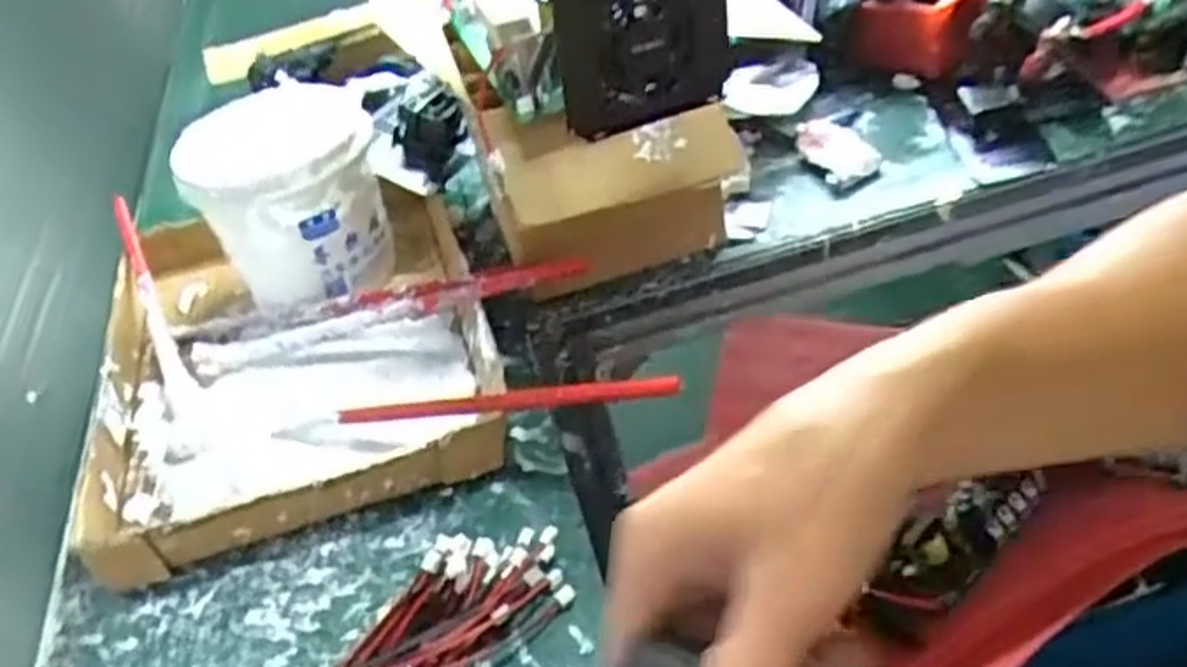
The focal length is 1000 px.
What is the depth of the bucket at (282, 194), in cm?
69.1
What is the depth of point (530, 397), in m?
0.544
